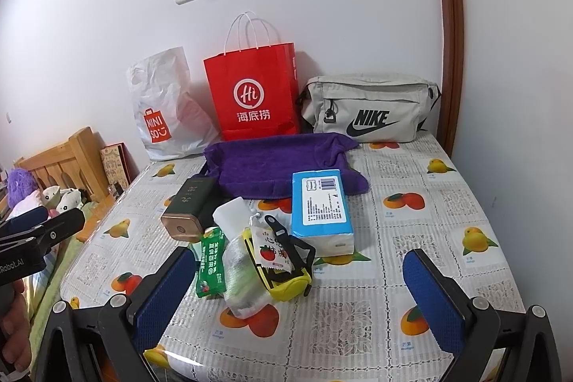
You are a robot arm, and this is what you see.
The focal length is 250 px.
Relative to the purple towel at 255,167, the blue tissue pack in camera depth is closer.
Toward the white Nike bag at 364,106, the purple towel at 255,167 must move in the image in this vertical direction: up.
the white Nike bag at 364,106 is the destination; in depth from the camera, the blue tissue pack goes farther
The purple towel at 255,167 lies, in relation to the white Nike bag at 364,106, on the left side of it in the image.
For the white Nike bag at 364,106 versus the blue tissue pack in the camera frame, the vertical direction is up.
